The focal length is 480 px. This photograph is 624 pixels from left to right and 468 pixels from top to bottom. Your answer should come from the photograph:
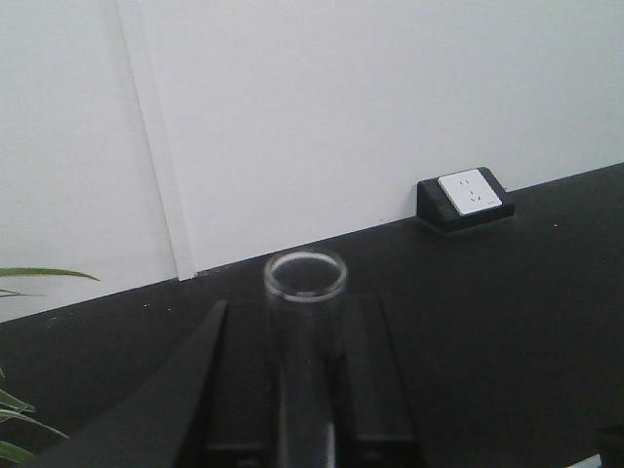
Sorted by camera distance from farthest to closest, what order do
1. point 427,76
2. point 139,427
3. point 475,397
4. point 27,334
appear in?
point 427,76 → point 27,334 → point 475,397 → point 139,427

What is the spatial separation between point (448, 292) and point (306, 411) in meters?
0.620

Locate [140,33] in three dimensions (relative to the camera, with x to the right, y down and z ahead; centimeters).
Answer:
(-21.3, -24.2, 64.3)

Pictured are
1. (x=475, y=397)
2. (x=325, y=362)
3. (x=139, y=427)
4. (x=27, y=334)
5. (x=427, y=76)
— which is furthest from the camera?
(x=427, y=76)

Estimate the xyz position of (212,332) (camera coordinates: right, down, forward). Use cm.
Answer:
(-1.9, 2.4, 10.1)

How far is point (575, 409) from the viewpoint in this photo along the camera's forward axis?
1.588 feet

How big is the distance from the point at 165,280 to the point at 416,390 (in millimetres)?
742

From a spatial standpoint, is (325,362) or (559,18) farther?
(559,18)

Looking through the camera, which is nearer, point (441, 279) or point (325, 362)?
point (325, 362)

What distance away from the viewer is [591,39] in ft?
3.008

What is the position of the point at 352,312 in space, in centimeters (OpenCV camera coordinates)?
(1.1, 2.1, 10.7)

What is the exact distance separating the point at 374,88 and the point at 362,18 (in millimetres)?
111

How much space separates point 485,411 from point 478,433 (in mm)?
480

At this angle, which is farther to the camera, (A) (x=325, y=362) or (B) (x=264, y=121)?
(B) (x=264, y=121)

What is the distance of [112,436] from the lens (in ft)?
0.225

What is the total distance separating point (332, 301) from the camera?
3.67 inches

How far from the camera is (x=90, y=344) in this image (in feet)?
2.124

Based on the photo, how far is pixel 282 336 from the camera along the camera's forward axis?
95mm

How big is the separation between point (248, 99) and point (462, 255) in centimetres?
41.4

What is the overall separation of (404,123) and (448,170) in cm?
14.2

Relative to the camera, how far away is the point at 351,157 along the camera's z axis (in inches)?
32.51

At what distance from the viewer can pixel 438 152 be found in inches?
34.88

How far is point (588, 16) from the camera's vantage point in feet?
2.938
